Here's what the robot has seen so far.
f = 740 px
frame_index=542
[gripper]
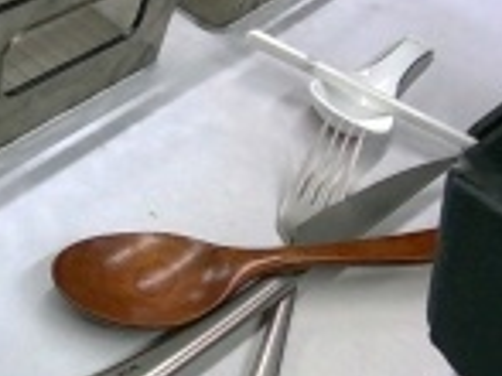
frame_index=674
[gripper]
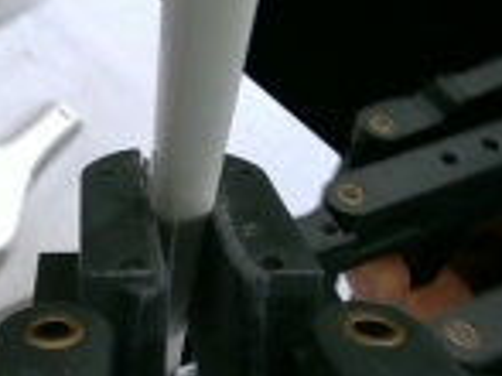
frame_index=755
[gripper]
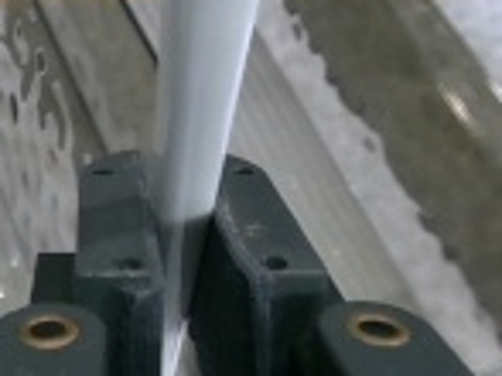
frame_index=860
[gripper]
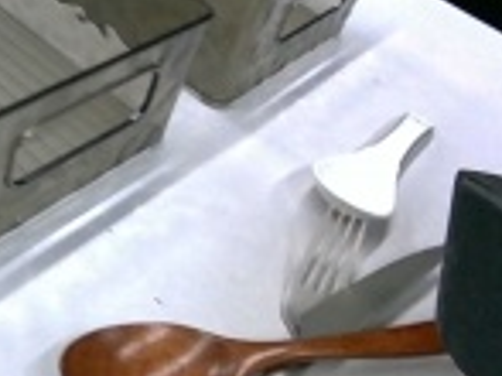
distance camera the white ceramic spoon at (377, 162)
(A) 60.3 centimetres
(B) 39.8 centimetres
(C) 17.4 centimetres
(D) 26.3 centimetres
B
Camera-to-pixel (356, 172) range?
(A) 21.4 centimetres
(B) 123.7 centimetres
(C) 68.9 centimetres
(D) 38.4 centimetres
D
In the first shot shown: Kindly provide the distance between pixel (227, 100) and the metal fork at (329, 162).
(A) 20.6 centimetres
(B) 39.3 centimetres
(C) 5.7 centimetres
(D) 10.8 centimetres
C
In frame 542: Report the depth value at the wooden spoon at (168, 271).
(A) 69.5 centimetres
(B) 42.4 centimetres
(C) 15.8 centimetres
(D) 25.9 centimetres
D
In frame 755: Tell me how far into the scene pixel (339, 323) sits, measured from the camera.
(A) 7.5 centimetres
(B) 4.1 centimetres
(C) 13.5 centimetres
A
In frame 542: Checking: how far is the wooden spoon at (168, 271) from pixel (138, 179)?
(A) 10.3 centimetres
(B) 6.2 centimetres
B
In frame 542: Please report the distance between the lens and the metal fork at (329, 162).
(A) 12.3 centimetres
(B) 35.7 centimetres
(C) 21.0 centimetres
B
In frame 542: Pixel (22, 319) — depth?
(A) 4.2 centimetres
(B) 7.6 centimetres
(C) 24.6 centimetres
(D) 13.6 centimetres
C
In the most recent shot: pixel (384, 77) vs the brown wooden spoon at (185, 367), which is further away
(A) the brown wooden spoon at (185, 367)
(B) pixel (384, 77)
B
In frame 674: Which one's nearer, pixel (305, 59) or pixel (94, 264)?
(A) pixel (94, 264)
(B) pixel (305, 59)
A
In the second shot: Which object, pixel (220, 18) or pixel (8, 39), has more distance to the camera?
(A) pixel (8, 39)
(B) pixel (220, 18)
A
